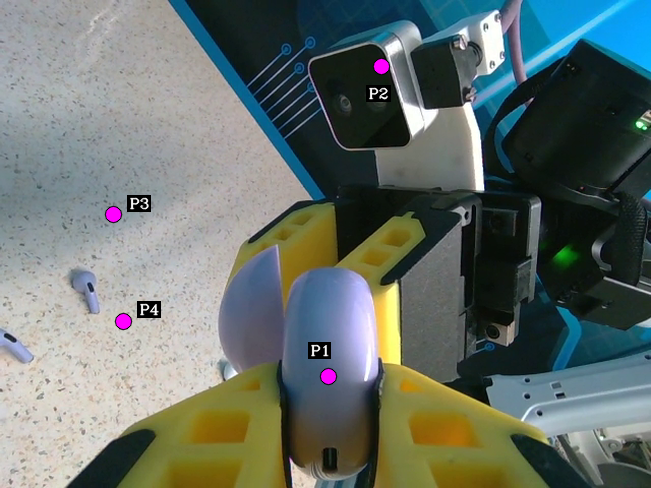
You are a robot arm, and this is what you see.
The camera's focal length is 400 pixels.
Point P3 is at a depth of 34.9 cm.
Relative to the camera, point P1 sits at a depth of 7.4 cm.
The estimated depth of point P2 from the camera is 14.4 cm.
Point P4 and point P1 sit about 28.5 cm from each other.
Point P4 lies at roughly 30.8 cm from the camera.
